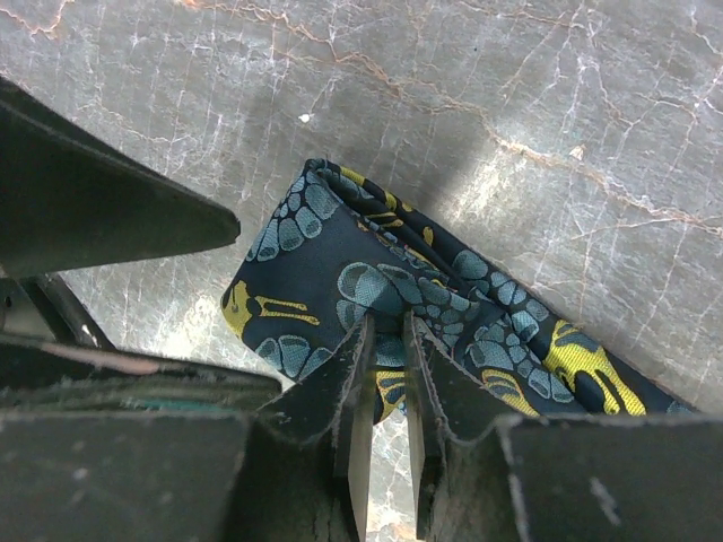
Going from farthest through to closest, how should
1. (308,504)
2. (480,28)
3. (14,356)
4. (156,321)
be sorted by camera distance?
(156,321) → (480,28) → (14,356) → (308,504)

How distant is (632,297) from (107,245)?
171 mm

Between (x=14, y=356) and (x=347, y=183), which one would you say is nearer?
(x=14, y=356)

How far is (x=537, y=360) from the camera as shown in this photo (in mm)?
154

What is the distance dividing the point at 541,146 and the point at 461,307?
60mm

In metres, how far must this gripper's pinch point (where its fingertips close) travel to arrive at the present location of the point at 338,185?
0.050

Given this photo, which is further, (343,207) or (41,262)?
(41,262)

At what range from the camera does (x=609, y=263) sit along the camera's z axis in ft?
0.491

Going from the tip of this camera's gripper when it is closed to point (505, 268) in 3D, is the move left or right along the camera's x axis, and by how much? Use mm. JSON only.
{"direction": "right", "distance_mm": 41}

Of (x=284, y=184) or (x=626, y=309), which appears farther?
(x=284, y=184)

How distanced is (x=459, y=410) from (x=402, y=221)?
4.14 inches

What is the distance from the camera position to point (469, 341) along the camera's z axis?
0.157m

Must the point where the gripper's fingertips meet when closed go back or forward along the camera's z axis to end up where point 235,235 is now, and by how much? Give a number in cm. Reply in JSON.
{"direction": "forward", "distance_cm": 3.7}

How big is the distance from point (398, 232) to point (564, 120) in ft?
0.215

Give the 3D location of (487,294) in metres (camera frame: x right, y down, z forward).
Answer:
(0.043, 0.008, 0.164)

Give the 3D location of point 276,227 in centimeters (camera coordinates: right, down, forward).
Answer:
(-2.6, -1.3, 15.3)

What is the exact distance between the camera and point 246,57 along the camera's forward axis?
0.695 ft

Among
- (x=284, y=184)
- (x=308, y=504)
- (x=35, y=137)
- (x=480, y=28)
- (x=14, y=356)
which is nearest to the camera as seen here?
(x=308, y=504)

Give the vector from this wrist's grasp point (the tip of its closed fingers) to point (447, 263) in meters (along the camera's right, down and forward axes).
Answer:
(0.021, -0.020, 0.020)

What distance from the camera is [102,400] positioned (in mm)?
101

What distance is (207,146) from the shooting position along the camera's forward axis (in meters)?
0.225

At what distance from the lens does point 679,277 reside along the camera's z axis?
141mm

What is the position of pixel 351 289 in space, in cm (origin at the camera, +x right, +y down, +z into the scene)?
(-0.2, 0.5, 14.5)

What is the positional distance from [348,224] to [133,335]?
0.168 meters

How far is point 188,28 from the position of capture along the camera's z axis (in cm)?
22.6

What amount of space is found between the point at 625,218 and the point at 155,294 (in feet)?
0.694

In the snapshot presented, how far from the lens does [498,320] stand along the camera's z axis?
0.159 m
